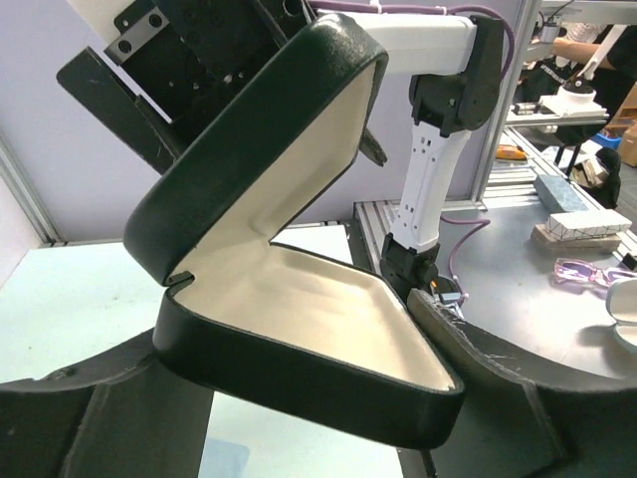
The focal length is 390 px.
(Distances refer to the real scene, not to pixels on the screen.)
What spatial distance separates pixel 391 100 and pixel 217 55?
64.9 cm

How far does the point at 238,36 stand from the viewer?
0.204m

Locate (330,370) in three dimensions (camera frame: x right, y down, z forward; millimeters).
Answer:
(2, 27, 81)

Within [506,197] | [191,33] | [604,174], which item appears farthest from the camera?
[604,174]

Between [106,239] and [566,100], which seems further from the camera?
[566,100]

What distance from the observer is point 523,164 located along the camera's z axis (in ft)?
3.544

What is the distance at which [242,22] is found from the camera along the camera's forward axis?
0.661 ft

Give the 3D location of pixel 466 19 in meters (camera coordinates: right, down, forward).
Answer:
(0.153, -0.236, 0.408)

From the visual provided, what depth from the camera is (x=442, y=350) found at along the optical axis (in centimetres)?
10.0

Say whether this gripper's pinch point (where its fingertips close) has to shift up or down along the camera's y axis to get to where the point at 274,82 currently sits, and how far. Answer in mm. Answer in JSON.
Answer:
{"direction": "up", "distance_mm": 55}

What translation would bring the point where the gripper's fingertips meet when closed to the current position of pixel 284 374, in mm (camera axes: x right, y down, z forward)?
(-6, 10, -68)

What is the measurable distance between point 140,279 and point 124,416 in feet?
2.583

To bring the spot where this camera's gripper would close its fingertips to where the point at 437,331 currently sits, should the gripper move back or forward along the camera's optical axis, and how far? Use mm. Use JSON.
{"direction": "back", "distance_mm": 47}

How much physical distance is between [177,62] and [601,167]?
240.1 cm

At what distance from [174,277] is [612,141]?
120.63 inches

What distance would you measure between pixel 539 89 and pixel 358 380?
162.7 centimetres

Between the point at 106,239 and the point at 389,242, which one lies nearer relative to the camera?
the point at 389,242

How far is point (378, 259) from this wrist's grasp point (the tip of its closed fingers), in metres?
0.665

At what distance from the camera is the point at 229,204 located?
9.3 centimetres

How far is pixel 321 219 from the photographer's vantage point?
0.961 meters

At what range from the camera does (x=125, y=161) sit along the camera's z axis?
822mm

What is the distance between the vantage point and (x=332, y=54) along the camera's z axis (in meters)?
0.090

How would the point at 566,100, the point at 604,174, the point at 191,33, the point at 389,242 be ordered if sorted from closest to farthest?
the point at 191,33 → the point at 389,242 → the point at 566,100 → the point at 604,174

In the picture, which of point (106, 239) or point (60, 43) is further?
point (106, 239)

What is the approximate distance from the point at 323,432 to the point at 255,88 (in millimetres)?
541

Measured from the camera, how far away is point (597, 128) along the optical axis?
1.435m

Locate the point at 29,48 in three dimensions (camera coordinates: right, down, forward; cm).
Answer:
(-50.9, -33.7, 67.1)
